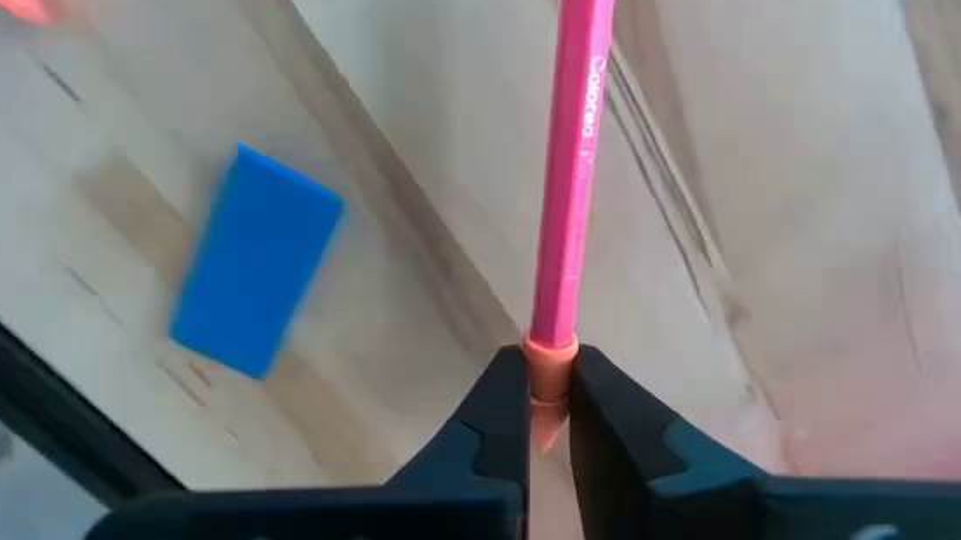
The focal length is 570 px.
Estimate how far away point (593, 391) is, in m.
0.084
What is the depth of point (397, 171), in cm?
10.7
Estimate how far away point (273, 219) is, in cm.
10.8
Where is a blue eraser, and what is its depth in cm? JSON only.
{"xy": [258, 263], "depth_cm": 11.2}
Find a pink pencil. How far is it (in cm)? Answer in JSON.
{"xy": [574, 155], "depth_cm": 8.6}
